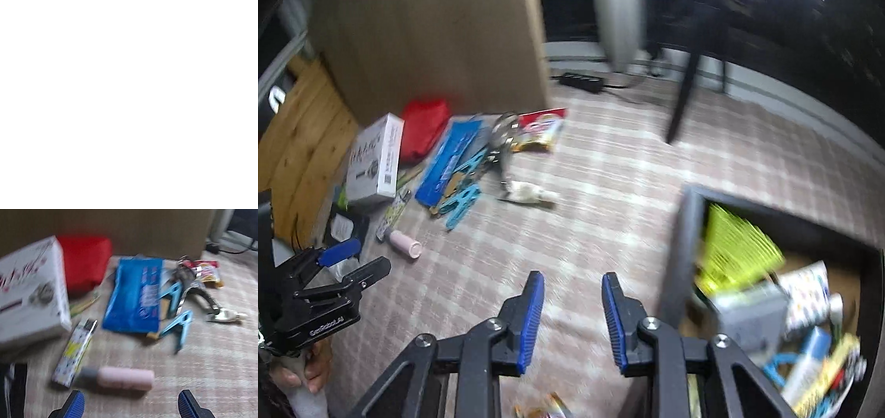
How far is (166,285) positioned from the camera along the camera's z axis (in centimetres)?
22.9

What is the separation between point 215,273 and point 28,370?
0.29m

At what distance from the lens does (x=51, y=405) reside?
13.8cm

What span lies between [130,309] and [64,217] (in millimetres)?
173

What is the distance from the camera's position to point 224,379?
0.516 ft

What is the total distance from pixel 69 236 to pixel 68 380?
207mm

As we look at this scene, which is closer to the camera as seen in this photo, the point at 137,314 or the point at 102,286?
the point at 137,314

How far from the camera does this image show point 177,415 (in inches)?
5.39

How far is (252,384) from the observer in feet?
0.50

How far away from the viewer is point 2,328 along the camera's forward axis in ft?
0.46

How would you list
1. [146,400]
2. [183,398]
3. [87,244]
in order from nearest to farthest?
[183,398] < [146,400] < [87,244]

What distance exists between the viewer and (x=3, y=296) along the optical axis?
0.15 m

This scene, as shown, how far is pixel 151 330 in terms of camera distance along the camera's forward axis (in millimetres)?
178

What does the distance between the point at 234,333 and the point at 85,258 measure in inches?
8.42

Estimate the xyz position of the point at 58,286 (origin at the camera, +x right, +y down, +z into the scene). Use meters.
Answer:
(-0.068, -0.029, 0.160)

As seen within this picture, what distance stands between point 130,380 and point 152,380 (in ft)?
0.06

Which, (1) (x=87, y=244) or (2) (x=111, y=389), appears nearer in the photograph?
(2) (x=111, y=389)

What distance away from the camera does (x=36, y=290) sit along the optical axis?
0.15 m

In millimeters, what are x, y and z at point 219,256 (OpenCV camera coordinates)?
(173, -119, 294)

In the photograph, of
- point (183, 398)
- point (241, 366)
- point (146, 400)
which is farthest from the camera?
point (241, 366)

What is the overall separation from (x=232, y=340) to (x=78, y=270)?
208 mm

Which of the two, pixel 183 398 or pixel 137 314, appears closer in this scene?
pixel 183 398

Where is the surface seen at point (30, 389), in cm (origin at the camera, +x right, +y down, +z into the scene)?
(-10.3, 7.3, 14.6)
